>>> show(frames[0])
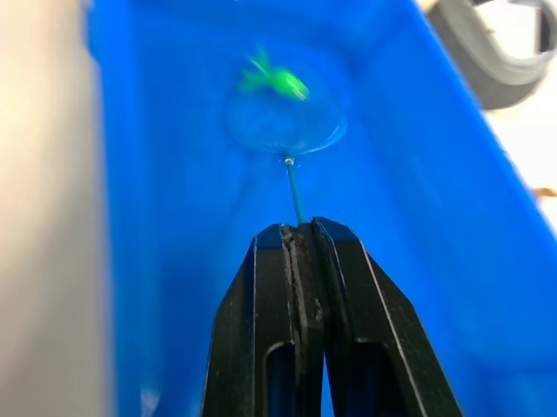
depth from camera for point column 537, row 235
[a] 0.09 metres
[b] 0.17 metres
b
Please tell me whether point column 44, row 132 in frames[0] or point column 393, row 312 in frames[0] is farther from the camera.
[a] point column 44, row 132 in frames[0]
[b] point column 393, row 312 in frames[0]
a
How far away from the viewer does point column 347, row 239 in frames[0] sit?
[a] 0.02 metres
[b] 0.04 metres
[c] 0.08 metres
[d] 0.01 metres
c
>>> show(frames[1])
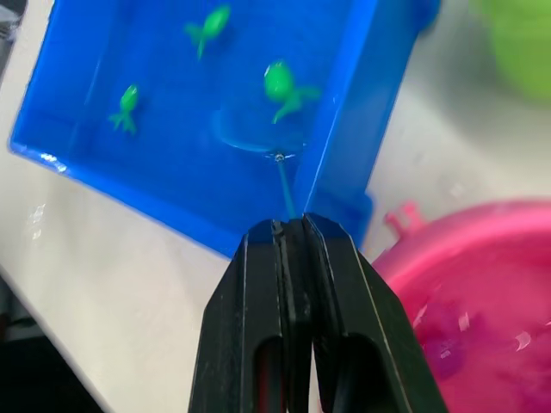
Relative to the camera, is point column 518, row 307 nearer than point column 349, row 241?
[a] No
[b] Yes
a
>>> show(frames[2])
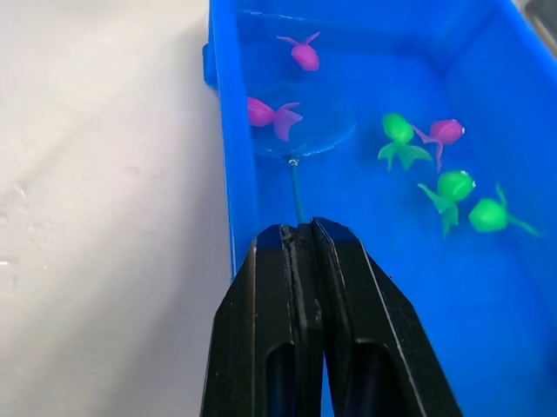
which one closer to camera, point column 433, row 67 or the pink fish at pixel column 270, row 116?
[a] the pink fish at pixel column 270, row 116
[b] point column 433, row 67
a
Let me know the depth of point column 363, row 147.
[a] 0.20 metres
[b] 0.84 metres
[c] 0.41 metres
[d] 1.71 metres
a
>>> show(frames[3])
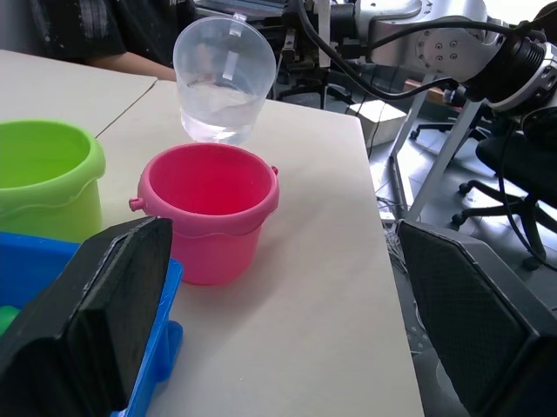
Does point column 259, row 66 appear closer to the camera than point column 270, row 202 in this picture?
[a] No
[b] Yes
a
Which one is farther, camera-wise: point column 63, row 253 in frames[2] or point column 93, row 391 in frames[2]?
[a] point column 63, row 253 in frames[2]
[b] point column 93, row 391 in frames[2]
a
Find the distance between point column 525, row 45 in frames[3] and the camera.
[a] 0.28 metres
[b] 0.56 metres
a
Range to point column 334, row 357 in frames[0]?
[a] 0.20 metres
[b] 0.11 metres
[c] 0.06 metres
c
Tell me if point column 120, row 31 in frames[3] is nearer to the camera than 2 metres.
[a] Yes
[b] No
a
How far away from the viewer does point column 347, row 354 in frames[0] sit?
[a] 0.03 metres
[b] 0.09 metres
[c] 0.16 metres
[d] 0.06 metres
d
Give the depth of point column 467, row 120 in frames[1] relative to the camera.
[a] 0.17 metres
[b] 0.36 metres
a
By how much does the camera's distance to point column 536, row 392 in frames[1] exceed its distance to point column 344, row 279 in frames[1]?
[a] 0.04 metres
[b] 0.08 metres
b
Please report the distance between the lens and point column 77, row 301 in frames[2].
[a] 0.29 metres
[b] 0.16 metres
b
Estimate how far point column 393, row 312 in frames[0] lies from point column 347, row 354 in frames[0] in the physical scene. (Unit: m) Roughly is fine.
0.01 metres
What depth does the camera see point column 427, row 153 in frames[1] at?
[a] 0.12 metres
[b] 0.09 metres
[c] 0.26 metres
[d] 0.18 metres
d
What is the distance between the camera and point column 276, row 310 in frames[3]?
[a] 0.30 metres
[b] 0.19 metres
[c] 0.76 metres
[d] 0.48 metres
a
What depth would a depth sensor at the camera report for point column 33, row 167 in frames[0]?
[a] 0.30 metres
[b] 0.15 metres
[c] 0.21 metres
b
